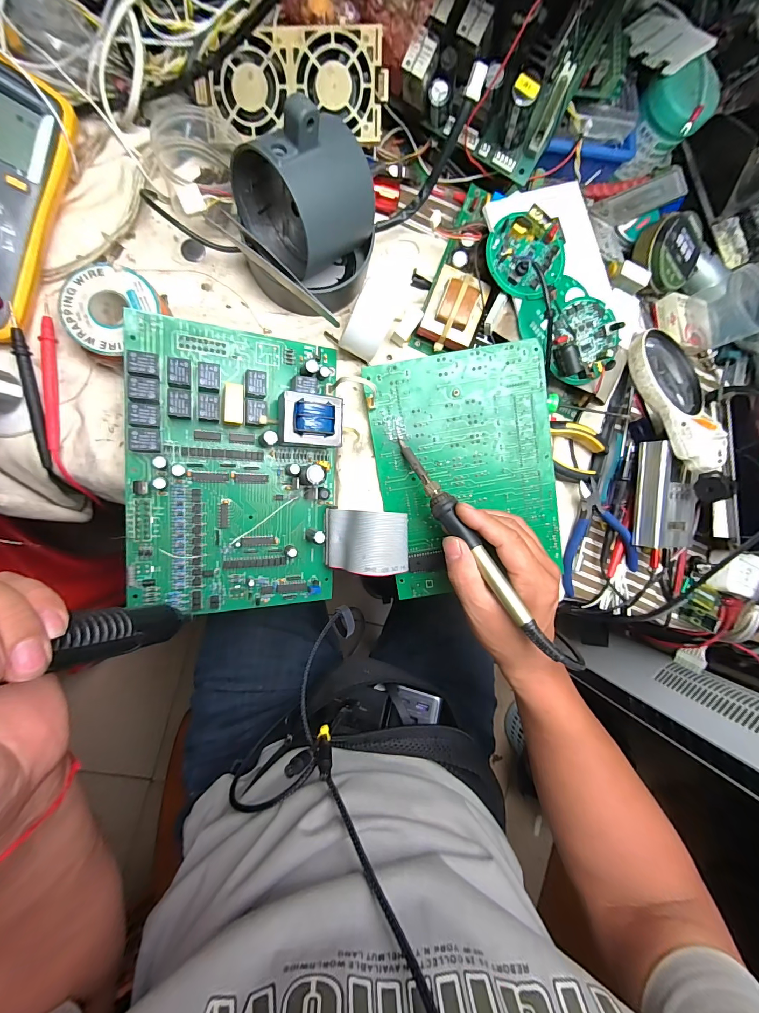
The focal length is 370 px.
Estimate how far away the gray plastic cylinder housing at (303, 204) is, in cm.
27.5
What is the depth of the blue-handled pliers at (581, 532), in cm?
37.3
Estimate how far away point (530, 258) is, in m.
0.29
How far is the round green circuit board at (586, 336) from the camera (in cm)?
32.1
